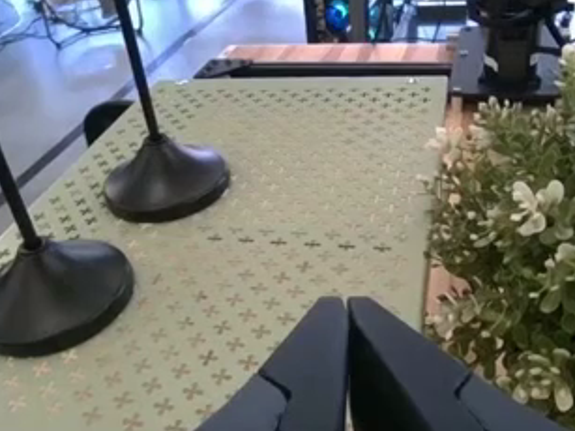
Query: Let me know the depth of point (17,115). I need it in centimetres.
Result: 311.0 centimetres
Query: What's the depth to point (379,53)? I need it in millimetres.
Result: 830 millimetres
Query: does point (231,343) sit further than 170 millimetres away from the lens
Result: yes
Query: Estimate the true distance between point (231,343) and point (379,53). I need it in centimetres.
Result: 66.0 centimetres
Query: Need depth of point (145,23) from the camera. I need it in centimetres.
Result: 404.6 centimetres
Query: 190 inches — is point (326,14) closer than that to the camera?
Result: yes
